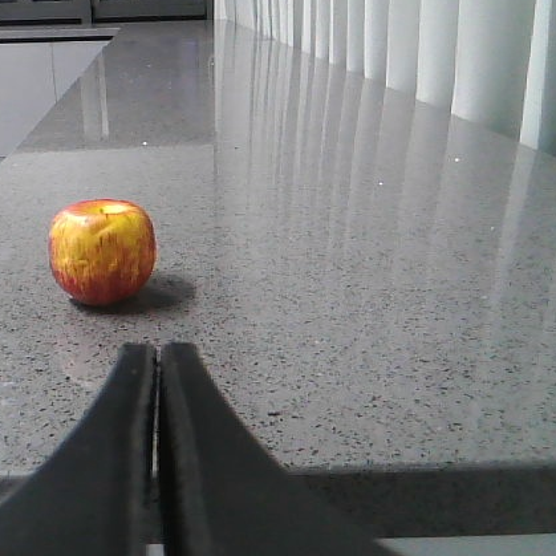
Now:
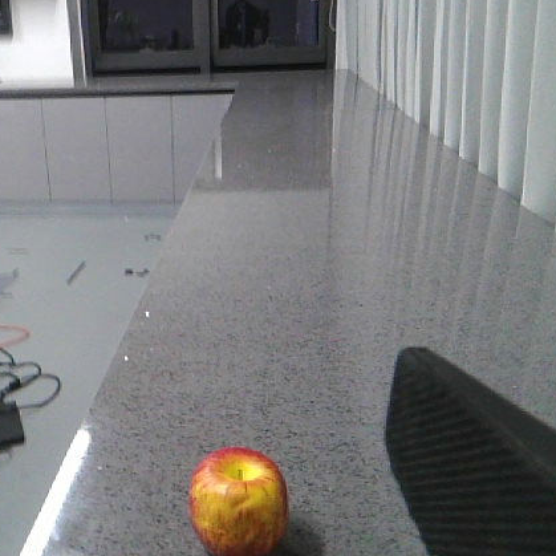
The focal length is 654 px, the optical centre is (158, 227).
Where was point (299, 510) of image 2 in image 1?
[170, 271]
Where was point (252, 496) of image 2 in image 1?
[114, 222]
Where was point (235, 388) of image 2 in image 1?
hidden
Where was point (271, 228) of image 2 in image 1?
[149, 109]
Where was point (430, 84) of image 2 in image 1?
[302, 5]
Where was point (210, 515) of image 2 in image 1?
[69, 247]
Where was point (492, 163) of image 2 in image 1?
[360, 60]
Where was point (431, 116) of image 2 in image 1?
[304, 32]
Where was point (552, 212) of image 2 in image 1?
[414, 88]
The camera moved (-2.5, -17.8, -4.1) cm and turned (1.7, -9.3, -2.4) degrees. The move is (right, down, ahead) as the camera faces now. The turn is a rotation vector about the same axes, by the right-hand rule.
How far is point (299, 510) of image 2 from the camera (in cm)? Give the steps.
Same point in image 1: (170, 271)
Lens distortion: small
With the camera's turn undone = (170, 271) rotated by (-1.7, 9.3, 2.4) degrees = (275, 294)
Parallax in y = 294 - 510 = -216 px
Pixels from centre = 294 - 227 = 67 px
Depth = (focal length * move down - pixels from centre * move ahead) / parallax = (654 * (-17.8) - 67 * (-4.1)) / (-216) = (-11641.2 - (-274.7)) / (-216) = -11366.5 / (-216) = 52.6 cm
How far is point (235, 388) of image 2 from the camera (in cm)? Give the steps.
Same point in image 1: hidden, so can't triangulate
Depth: about 71.0 cm
